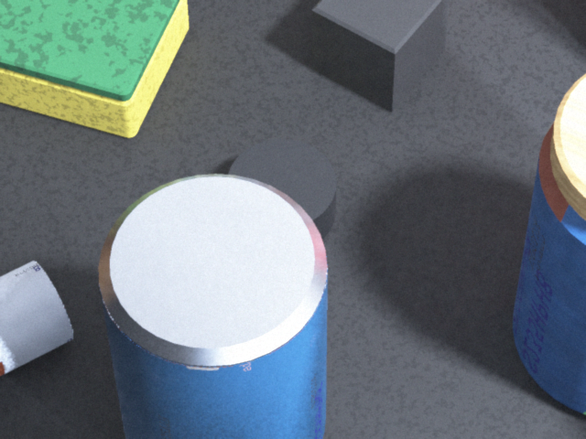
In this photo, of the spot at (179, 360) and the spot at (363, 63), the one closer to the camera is the spot at (179, 360).
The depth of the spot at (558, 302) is 66 centimeters.
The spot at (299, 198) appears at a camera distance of 74 centimeters.
